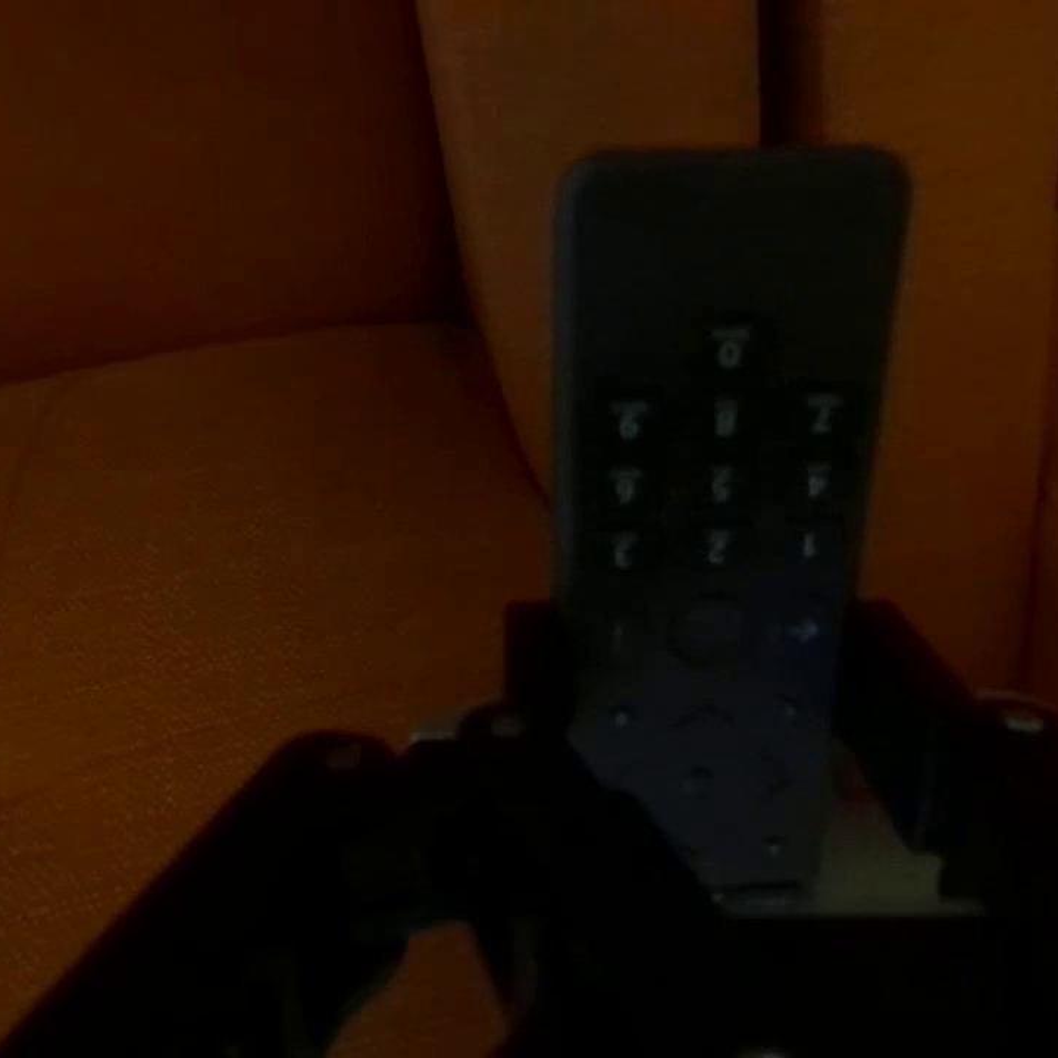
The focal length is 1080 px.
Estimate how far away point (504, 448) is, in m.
0.414
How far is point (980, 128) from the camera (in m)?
0.322
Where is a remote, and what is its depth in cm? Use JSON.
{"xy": [728, 247], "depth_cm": 14.4}
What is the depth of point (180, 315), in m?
0.513
